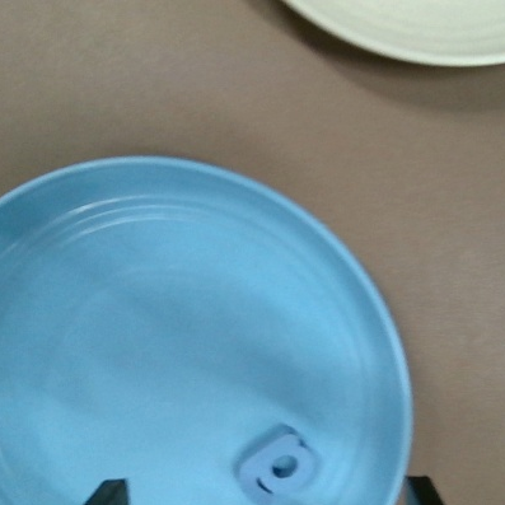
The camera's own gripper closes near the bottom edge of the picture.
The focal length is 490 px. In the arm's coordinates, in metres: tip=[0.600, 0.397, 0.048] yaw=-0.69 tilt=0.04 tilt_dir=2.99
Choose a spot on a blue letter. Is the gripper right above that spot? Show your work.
Blue letter: pixel (275, 466)
Going straight down, the gripper lands at: (277, 434)
Gap right in the image ≈ -0.001 m
Gap up in the image ≈ -0.014 m
Image right, in the arm's axes = (cos(yaw), sin(yaw)) = (cos(-0.69), sin(-0.69)) = (0.771, -0.637)
Image up, in the arm's axes = (-sin(yaw), cos(yaw)) = (0.637, 0.771)
Move = gap right × image right + gap up × image up = -0.001 × (0.771, -0.637) + (-0.014) × (0.637, 0.771) = (-0.010, -0.010) m
Goal = tip + move = (0.600, 0.397) + (-0.010, -0.010) = (0.590, 0.387) m
Distance to move = √((-0.010)² + (-0.010)²) = 0.014 m
Lined up (within 0.02 m)? 0.014 < 0.02, so yes
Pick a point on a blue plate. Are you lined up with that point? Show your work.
Blue plate: pixel (43, 318)
Going straight down, the gripper lands at: (277, 434)
Gap right in the image ≈ -0.095 m
Gap up in the image ≈ 0.051 m
Image right, in the arm's axes = (cos(yaw), sin(yaw)) = (cos(-0.69), sin(-0.69)) = (0.771, -0.637)
Image up, in the arm's axes = (-sin(yaw), cos(yaw)) = (0.637, 0.771)
Move = gap right × image right + gap up × image up = -0.095 × (0.771, -0.637) + 0.051 × (0.637, 0.771) = (-0.041, 0.100) m
Goal = tip + move = (0.600, 0.397) + (-0.041, 0.100) = (0.559, 0.497) m
Distance to move = √((-0.041)² + 0.100²) = 0.108 m
Lined up (within 0.02 m)? 0.108 ≥ 0.02, so no
